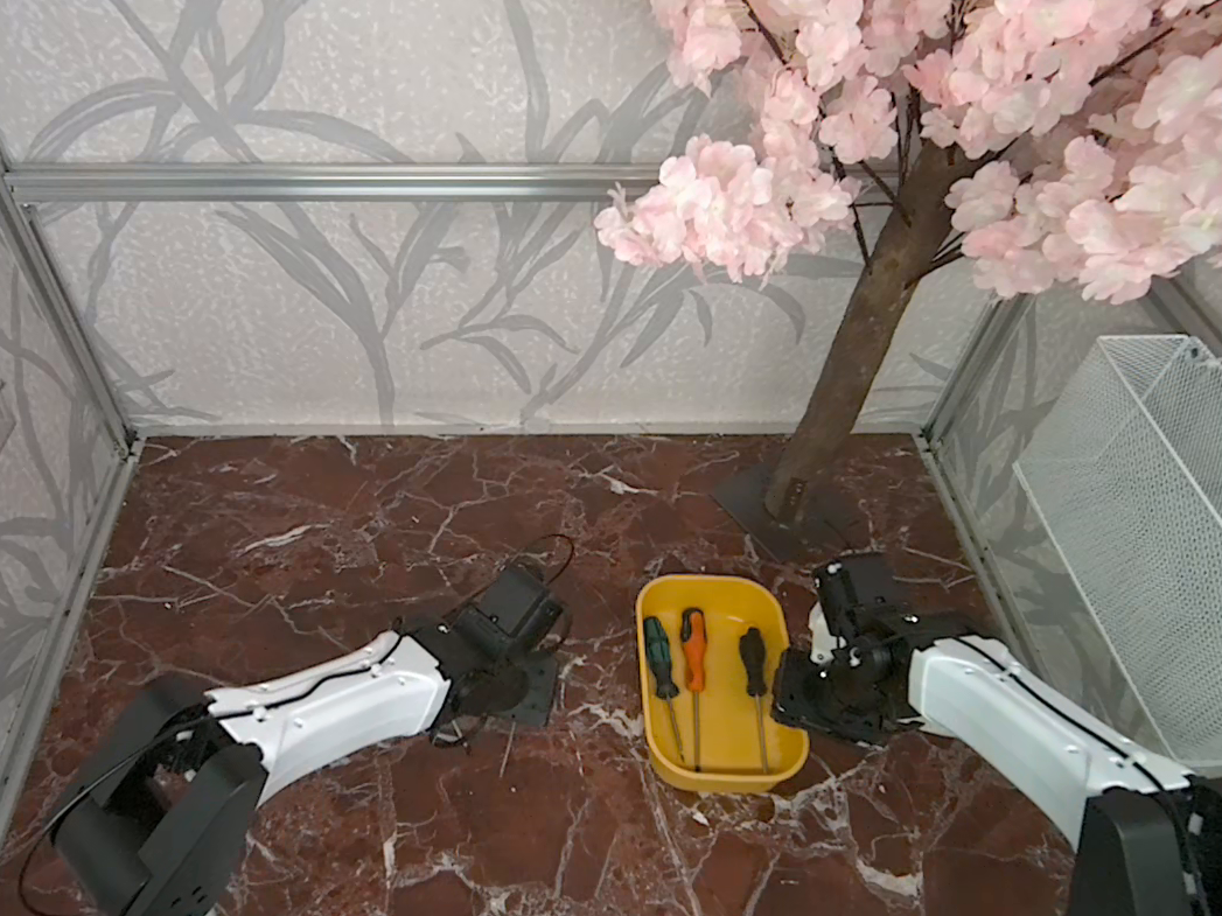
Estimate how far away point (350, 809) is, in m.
0.888
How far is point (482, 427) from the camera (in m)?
1.261
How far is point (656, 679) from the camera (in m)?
0.968
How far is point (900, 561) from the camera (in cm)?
109.4
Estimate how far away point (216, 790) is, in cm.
45.4
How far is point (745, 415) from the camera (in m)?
1.264
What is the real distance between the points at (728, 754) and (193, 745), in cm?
62.5
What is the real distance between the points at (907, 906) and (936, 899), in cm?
3.1
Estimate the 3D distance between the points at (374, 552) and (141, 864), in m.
0.651
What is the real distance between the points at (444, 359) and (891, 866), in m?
0.795
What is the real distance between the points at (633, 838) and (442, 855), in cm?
19.2
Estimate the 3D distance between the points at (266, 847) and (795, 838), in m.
0.533
